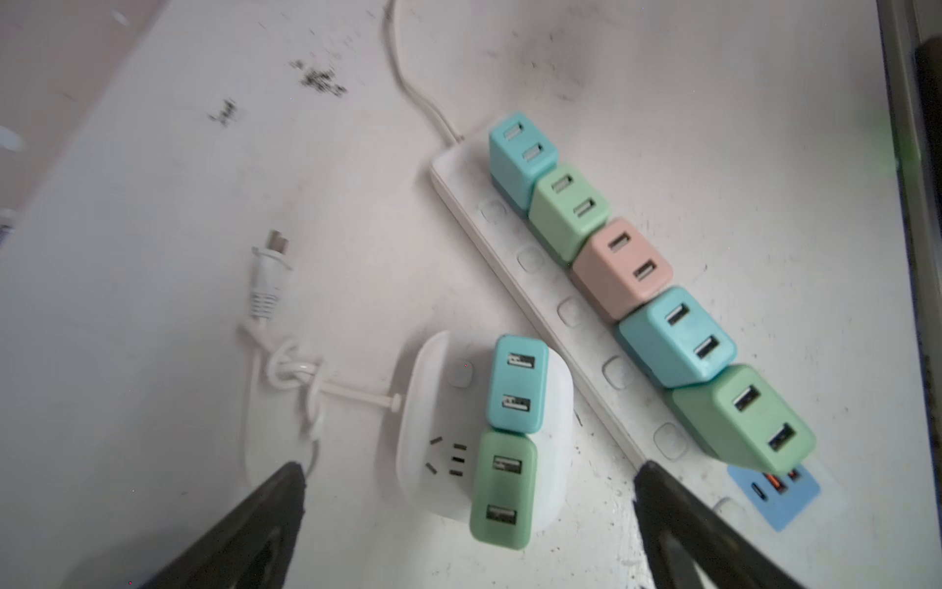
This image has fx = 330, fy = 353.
Between the small white rounded socket block located at [428, 408] and the long white power strip, which object is the farther one from the gripper's fingertips?
long white power strip
To line the gripper up with the pale green cube-shaped charger plug located at [501, 489] along the image's horizontal axis, should it move left or right?
right
To back the gripper away from the light blue cube-shaped charger plug located at [518, 384] along the image's horizontal axis, should it move left or right?
left
To put the long white power strip at the light blue cube-shaped charger plug located at [518, 384], which way in the frame must it move? Answer with up or down.
down
